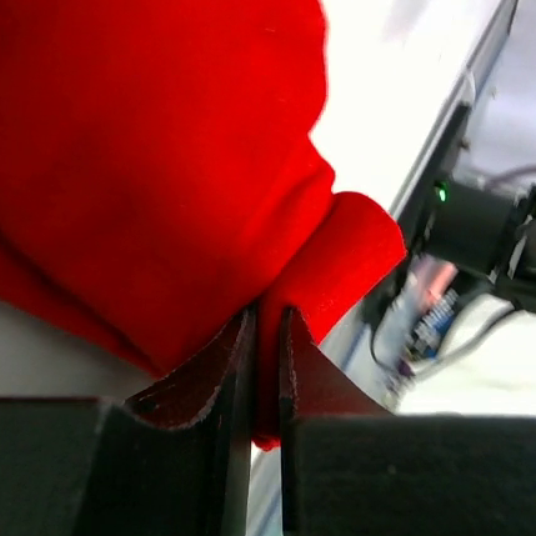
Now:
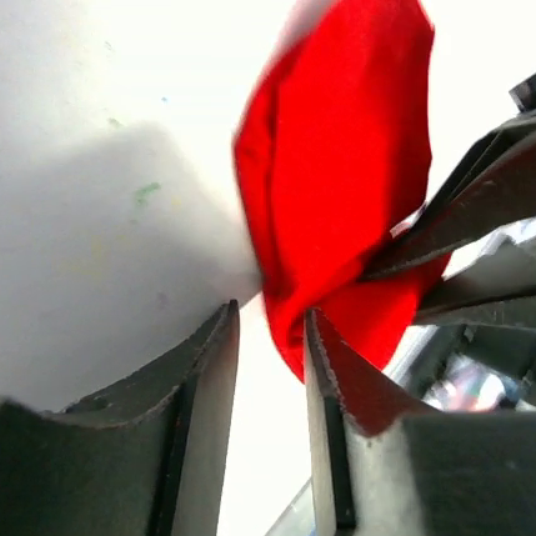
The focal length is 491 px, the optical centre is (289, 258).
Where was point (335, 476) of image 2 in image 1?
on the gripper
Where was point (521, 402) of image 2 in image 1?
[485, 296]
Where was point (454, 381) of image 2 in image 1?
[415, 280]
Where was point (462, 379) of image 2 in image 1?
[424, 275]
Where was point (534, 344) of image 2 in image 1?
[500, 234]
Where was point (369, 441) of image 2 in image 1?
on the gripper
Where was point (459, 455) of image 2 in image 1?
on the gripper
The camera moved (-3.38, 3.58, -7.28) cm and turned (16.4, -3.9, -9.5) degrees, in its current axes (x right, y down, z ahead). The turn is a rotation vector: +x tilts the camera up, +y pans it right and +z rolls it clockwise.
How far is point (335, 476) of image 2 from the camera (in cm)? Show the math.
Match in image 1: it moves with the camera, so can't triangulate
Depth ~ 5.0 cm
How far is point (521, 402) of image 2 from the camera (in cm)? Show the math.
Match in image 1: (485, 296)
Lens distortion: small
Without the rotation = (485, 296) rotated by (-16.4, 3.9, 9.5) degrees = (520, 488)
Shift in y = 488 - 402 = 86 px
Pixels from centre = 488 - 258 = 230 px
Depth = (focal length * move down - pixels from centre * move ahead) / shift = (491 * 3.58 - 230 * (-7.28)) / 86 = (1757.78 - (-1674.4)) / 86 = 3432.18 / 86 = 39.9 cm
